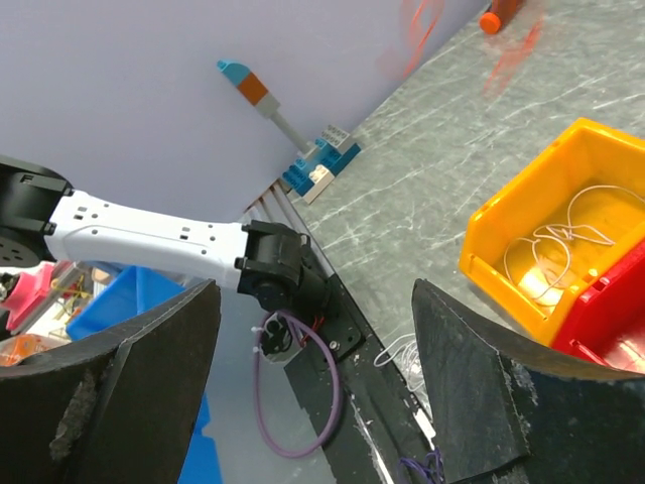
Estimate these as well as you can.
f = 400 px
In this image, the depth of point 253,255 is roughly 439 mm.
Point 0,251 has a depth from the camera of 402 mm.
As the crow flies, point 0,251 to point 587,283 is 544 mm.
